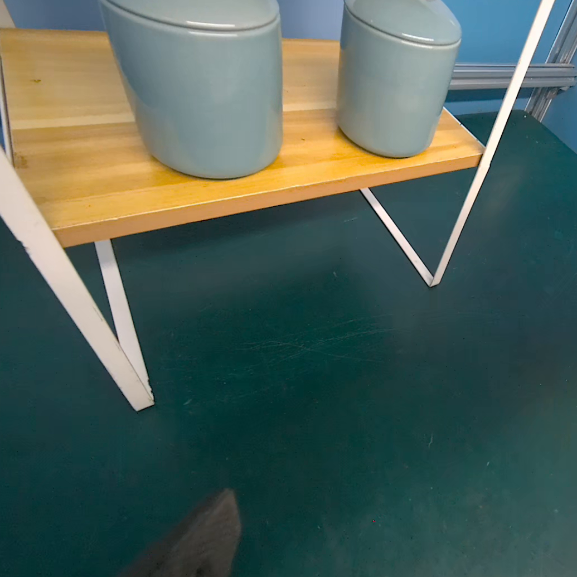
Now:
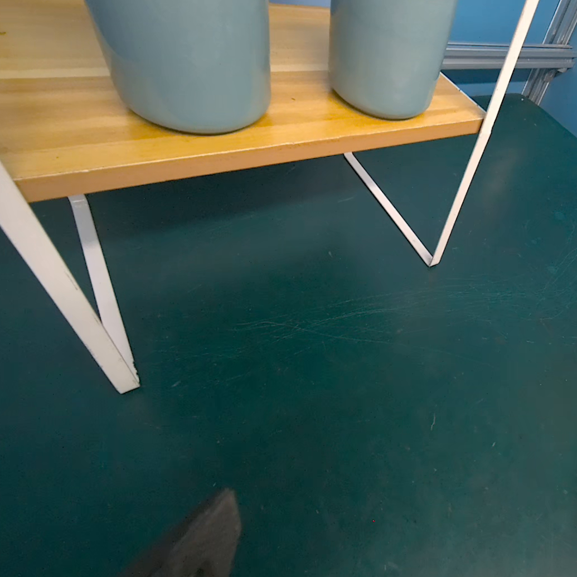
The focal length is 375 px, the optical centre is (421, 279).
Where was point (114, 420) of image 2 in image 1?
[130, 437]
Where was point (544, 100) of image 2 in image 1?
[547, 117]
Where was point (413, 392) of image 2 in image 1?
[412, 412]
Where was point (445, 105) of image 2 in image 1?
[446, 141]
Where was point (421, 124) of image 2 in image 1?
[423, 161]
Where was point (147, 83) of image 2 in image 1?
[171, 137]
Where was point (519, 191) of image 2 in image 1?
[519, 211]
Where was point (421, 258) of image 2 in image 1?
[422, 278]
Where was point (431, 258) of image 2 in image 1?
[432, 278]
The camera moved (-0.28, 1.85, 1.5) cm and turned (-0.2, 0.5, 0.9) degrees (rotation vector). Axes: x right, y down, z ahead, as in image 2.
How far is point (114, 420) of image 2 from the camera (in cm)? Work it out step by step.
Same point in image 1: (130, 437)
Lens distortion: small, but non-square pixels can throw off triangulation
Depth by eye ≈ 24.1 cm
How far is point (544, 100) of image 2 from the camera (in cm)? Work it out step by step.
Same point in image 1: (547, 117)
Lens distortion: small, but non-square pixels can throw off triangulation
Depth by eye ≈ 81.5 cm
